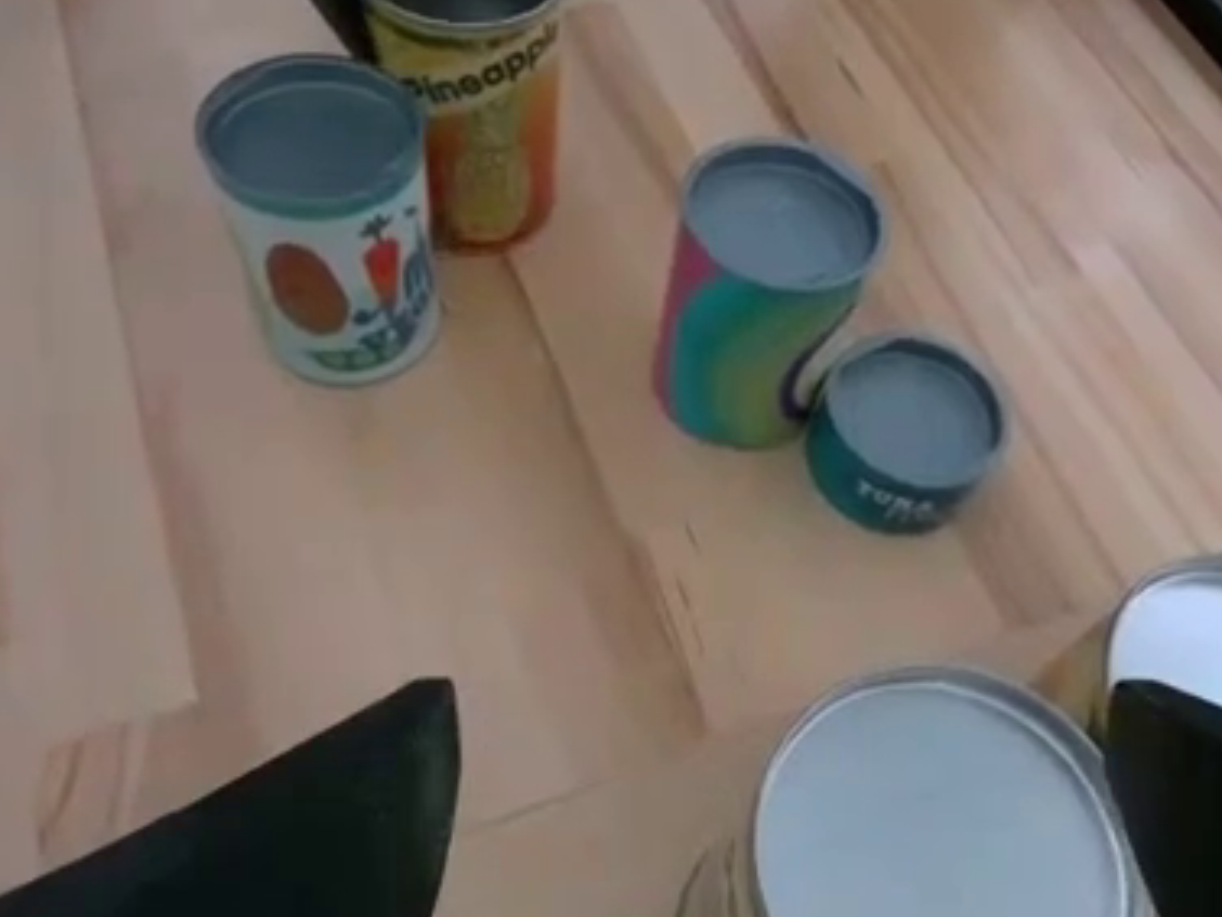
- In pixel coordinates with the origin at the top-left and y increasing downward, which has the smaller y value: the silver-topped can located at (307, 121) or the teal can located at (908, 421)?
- the silver-topped can
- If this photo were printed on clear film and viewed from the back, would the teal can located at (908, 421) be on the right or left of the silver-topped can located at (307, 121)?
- left
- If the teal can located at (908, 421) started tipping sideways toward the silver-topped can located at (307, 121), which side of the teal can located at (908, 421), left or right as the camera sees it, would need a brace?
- left
